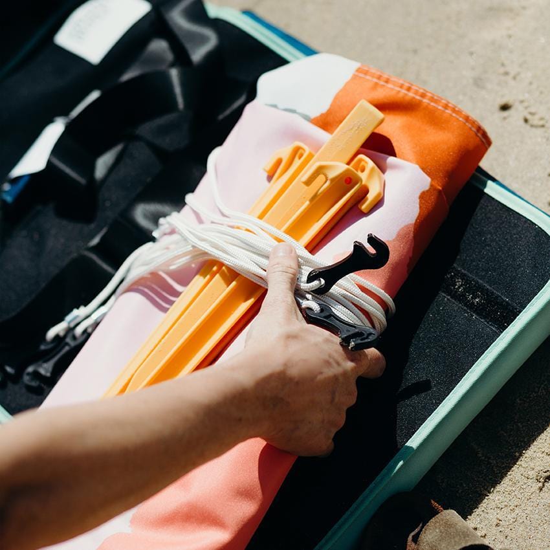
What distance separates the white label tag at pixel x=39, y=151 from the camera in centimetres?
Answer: 94.8
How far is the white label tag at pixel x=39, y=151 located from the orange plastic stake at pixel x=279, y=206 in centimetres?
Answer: 32.0
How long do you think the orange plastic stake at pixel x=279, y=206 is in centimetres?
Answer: 27.4
